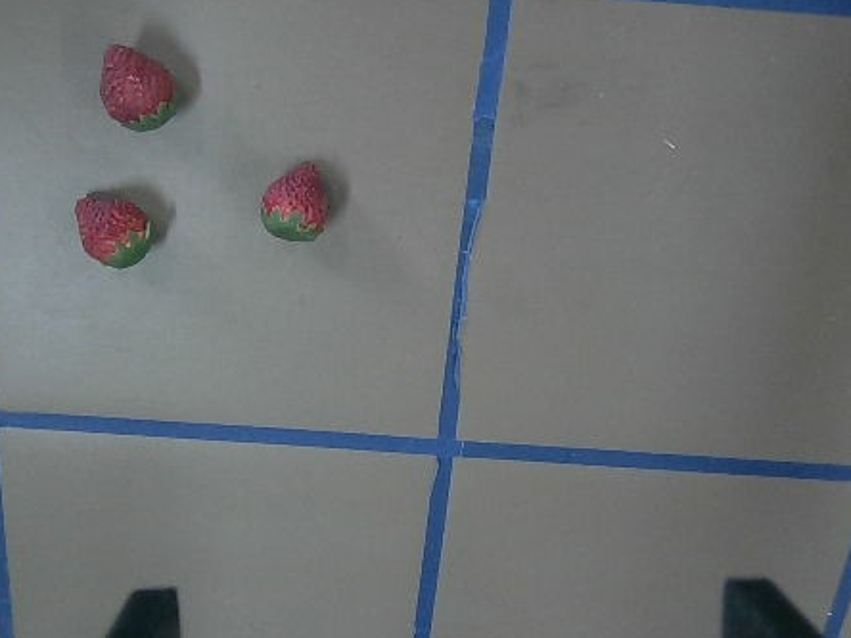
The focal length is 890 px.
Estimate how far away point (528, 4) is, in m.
0.394
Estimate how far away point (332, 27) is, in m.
0.398
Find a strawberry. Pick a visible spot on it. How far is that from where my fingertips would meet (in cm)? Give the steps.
Where the fingertips would meet: at (446, 604), depth ≈ 16.0 cm
Strawberry: at (135, 85), depth ≈ 37.8 cm
Forward = object depth - fingertip depth = 37.8 - 16.0 = 21.8 cm
Right of the fingertips ≈ -11.6 cm
Down from the fingertips ≈ -14.3 cm
Distance = √(forward² + right² + down²) = √(21.8² + (-11.6)² + (-14.3)²) = 28.5 cm
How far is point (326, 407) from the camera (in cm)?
46.3
